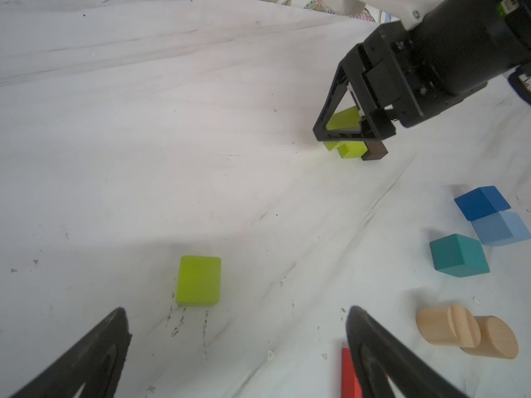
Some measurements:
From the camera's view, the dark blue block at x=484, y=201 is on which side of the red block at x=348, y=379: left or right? Right
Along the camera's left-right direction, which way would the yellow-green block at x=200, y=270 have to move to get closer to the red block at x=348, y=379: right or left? Right
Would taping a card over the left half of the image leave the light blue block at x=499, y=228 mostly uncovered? Yes
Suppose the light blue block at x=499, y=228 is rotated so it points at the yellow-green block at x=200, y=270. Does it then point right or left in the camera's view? Left
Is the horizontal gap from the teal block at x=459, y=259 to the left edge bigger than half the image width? Yes
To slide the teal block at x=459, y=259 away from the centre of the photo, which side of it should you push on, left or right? Left
